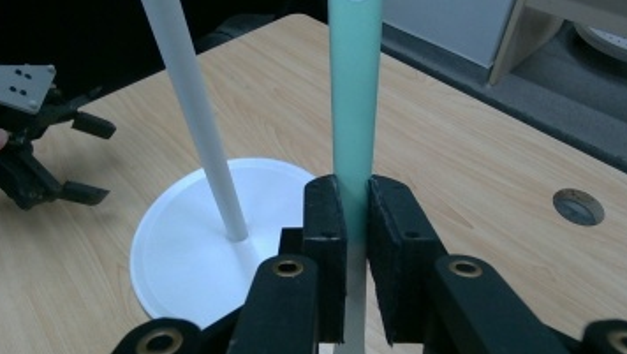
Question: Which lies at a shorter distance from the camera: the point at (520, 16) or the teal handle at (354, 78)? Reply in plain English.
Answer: Between the point at (520, 16) and the teal handle at (354, 78), the lens is nearest to the teal handle at (354, 78).

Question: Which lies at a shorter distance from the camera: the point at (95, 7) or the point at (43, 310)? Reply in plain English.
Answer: Between the point at (95, 7) and the point at (43, 310), the lens is nearest to the point at (43, 310).

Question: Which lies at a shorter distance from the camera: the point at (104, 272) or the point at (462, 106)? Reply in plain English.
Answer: Between the point at (104, 272) and the point at (462, 106), the lens is nearest to the point at (104, 272).

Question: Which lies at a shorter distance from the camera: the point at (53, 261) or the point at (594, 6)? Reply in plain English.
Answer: Between the point at (53, 261) and the point at (594, 6), the lens is nearest to the point at (53, 261).

